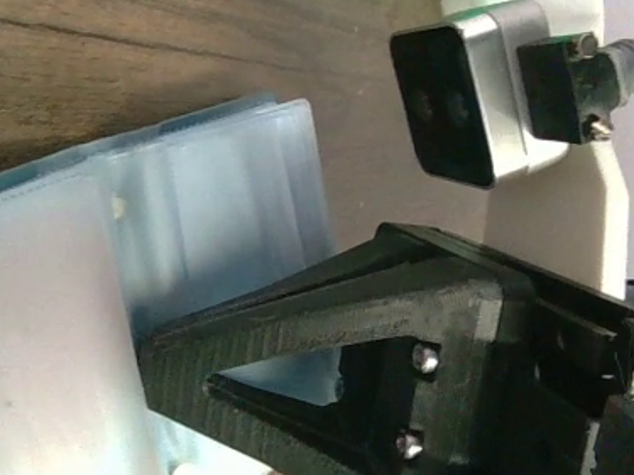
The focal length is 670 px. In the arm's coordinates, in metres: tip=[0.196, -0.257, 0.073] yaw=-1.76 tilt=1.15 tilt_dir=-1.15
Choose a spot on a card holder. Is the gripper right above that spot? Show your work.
Card holder: at (60, 300)
Where the gripper would land: (39, 413)
Offset right in the image ≈ 0.004 m
Offset up in the image ≈ 0.021 m
Image right, in the arm's axes = (cos(yaw), sin(yaw)) = (cos(-1.76), sin(-1.76)) = (-0.188, -0.982)
Image up, in the arm's axes = (-sin(yaw), cos(yaw)) = (0.982, -0.188)
Move = offset right × image right + offset up × image up = 0.004 × (-0.188, -0.982) + 0.021 × (0.982, -0.188) = (0.020, -0.008) m
Target = tip + move = (0.196, -0.257) + (0.020, -0.008) = (0.216, -0.265) m
Length of the move = √(0.020² + (-0.008)²) = 0.022 m
Lined up (within 0.02 m)? 0.022 ≥ 0.02, so no
